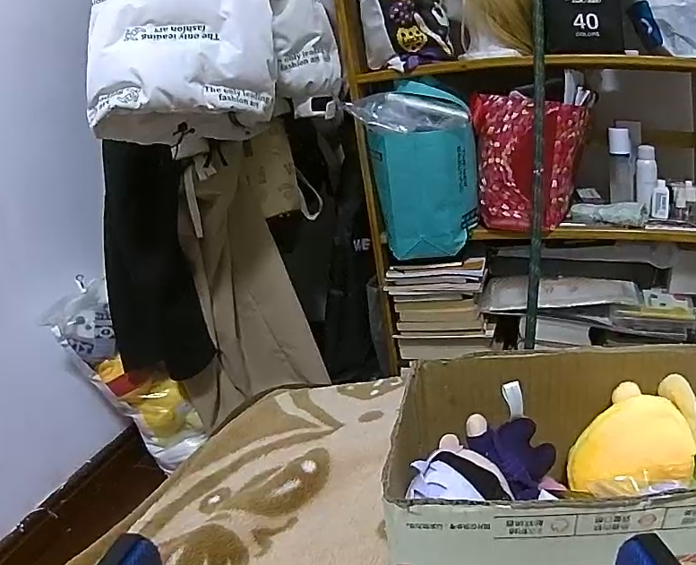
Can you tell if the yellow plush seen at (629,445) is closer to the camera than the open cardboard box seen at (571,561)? Nope.
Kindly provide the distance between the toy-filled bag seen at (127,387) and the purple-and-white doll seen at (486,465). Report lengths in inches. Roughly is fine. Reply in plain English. distance from the toy-filled bag seen at (127,387) to the purple-and-white doll seen at (486,465) is roughly 37 in
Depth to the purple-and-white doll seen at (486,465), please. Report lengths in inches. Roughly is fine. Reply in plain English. Along the camera's viewing axis, the purple-and-white doll seen at (486,465) is 11 in out.
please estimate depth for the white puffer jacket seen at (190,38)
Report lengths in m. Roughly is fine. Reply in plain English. The white puffer jacket seen at (190,38) lies at roughly 0.72 m from the camera.
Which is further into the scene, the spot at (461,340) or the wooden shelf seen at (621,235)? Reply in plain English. Between the spot at (461,340) and the wooden shelf seen at (621,235), the greater distance from the camera belongs to the spot at (461,340).
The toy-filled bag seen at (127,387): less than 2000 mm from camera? Yep.
